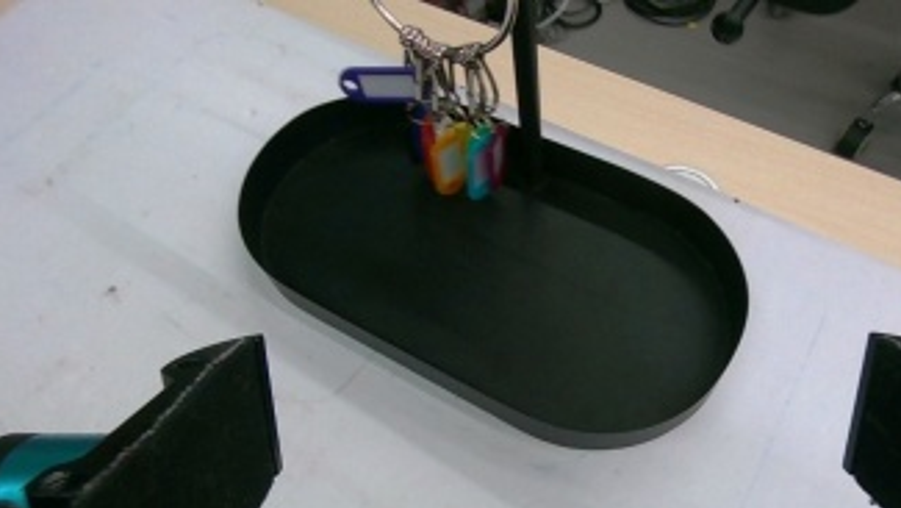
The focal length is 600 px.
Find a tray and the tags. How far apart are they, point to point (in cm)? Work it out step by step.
Tray: pixel (533, 292), depth ≈ 34.0 cm
Tags: pixel (458, 140), depth ≈ 34.1 cm
Offset across the image ≈ 9.6 cm
Depth offset = 34.1 - 34.0 = 0.1 cm
Straight-line distance = √(offset across the image² + depth offset²) = √(9.6² + 0.1²) = 9.6 cm
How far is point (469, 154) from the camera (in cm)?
34.7
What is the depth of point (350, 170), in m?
0.388
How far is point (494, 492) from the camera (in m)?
0.295
